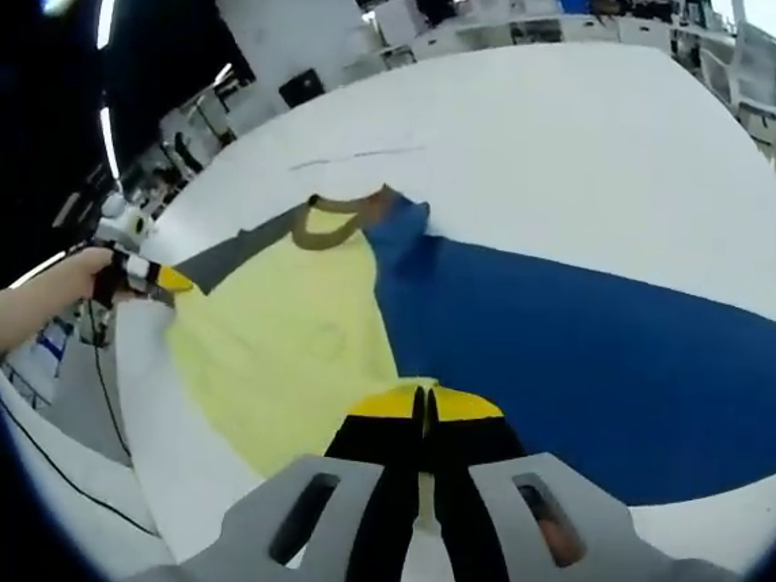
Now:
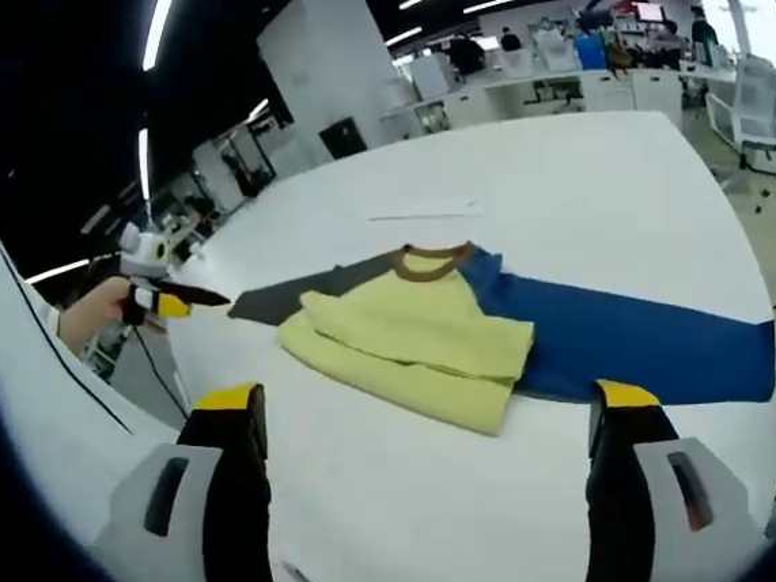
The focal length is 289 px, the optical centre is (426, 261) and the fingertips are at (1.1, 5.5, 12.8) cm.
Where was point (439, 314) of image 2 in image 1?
[324, 304]
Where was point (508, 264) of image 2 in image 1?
[438, 221]
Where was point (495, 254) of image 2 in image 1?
[419, 204]
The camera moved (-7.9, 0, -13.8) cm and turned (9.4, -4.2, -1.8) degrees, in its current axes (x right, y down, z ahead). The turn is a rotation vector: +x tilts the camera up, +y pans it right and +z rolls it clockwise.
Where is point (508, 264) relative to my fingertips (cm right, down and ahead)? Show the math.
Match in image 1: (438, 221)
Lens distortion: small
Without the rotation = (438, 221) rotated by (-9.4, 4.2, 1.8) degrees = (460, 269)
Shift in x = 460 - 508 = -48 px
Pixels from centre = 460 - 426 = 34 px
Depth = (focal length * move right - pixels from centre * move ahead) / shift = (289 * (-7.9) - 34 * (-13.8)) / (-48) = (-2283.1 - (-469.2)) / (-48) = -1813.9 / (-48) = 37.8 cm
Right of the camera ≈ 11.0 cm
Down from the camera ≈ 0.4 cm
From the fingertips = (right, down, depth) - fingertips = (11.0, 0.4, 37.8) - (1.1, 5.5, 12.8) = (9.9, -5.1, 25.0) cm
Would the fingertips close on that exact spot? no
